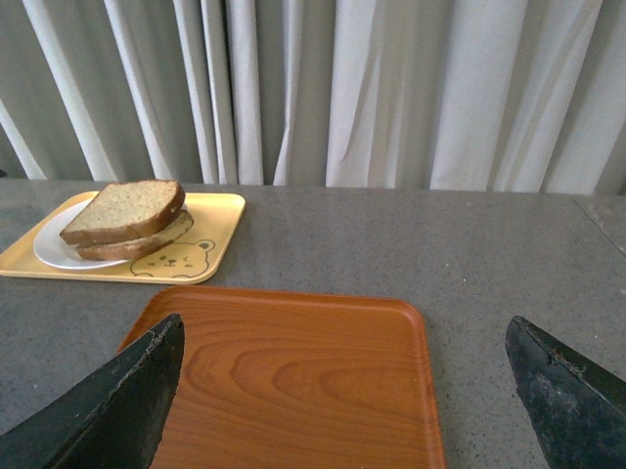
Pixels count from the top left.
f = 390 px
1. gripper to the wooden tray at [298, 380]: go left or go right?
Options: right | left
left
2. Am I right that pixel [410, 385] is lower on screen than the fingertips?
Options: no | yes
yes
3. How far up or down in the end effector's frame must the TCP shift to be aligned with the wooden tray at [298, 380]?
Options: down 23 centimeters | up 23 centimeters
down 23 centimeters
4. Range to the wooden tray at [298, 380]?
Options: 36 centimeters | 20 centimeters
36 centimeters
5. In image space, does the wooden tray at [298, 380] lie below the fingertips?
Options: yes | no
yes
